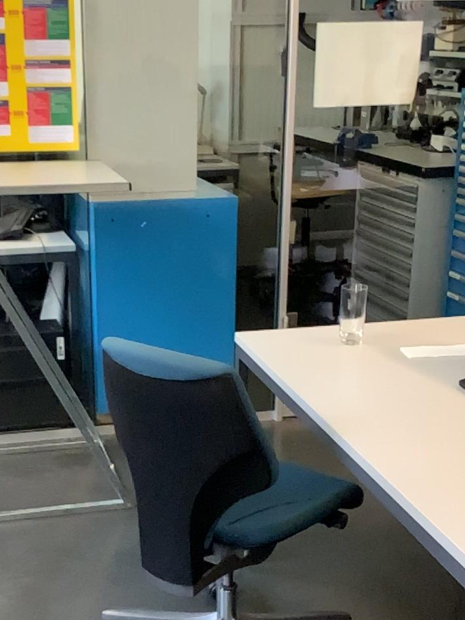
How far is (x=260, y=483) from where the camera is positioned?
7.42 ft

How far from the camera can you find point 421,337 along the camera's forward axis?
9.46ft

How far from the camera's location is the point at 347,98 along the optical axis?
4.12 meters

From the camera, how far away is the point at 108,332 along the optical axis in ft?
13.2

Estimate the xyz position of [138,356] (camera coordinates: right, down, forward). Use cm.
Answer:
(-19, 9, 209)

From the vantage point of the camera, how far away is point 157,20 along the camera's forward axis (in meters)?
3.84

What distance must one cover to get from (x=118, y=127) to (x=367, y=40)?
1.01m

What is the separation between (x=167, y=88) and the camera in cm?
390

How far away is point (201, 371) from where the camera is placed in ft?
6.88

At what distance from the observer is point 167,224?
4.02 m

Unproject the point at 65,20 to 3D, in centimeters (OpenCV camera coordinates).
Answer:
(-60, -103, 377)

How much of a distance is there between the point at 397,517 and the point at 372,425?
385 millimetres

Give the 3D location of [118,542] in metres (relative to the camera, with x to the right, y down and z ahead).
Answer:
(-0.36, 0.73, 3.22)

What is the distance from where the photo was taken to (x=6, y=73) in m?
3.66
